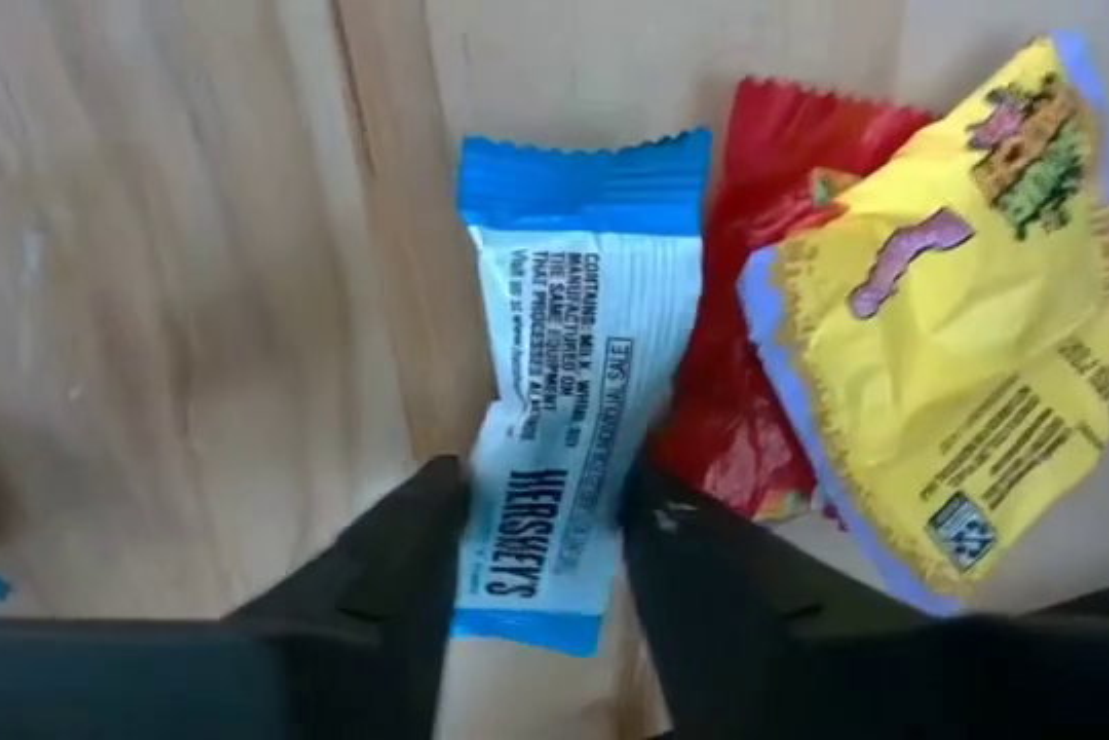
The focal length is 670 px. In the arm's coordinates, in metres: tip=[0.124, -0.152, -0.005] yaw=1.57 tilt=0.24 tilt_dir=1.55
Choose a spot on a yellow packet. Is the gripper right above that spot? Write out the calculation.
Yellow packet: at (941, 321)
Going straight down, the gripper lands at: (548, 491)
Error right in the image ~ 0.062 m
Error up in the image ~ 0.028 m
Image right, in the arm's axes = (cos(yaw), sin(yaw)) = (cos(1.57), sin(1.57)) = (0.001, 1.000)
Image up, in the arm's axes = (-sin(yaw), cos(yaw)) = (-1.000, 0.001)
Move = error right * image right + error up * image up = 0.062 * (0.001, 1.000) + 0.028 * (-1.000, 0.001) = (-0.028, 0.062) m
New position = tip + move = (0.124, -0.152) + (-0.028, 0.062) = (0.096, -0.090) m
Length of the move = sqrt((-0.028)**2 + 0.062**2) = 0.068 m
Lined up (within 0.02 m)? 0.068 >= 0.02, so no
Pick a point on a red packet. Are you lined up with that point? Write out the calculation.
Red packet: at (814, 140)
Going straight down, the gripper lands at: (548, 491)
Error right in the image ~ 0.041 m
Error up in the image ~ 0.055 m
Image right, in the arm's axes = (cos(yaw), sin(yaw)) = (cos(1.57), sin(1.57)) = (0.001, 1.000)
Image up, in the arm's axes = (-sin(yaw), cos(yaw)) = (-1.000, 0.001)
Move = error right * image right + error up * image up = 0.041 * (0.001, 1.000) + 0.055 * (-1.000, 0.001) = (-0.055, 0.041) m
New position = tip + move = (0.124, -0.152) + (-0.055, 0.041) = (0.069, -0.111) m
Length of the move = sqrt((-0.055)**2 + 0.041**2) = 0.069 m
Lined up (within 0.02 m)? 0.069 >= 0.02, so no
